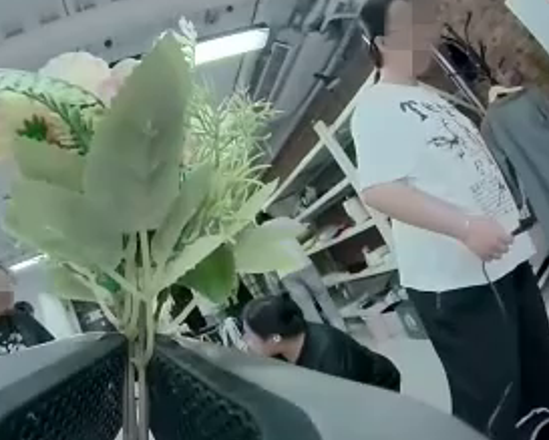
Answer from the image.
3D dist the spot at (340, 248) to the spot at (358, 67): 2.06 meters.
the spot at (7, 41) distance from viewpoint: 1.09 meters.
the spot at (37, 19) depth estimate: 1.14 meters.
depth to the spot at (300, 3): 2.50 meters.
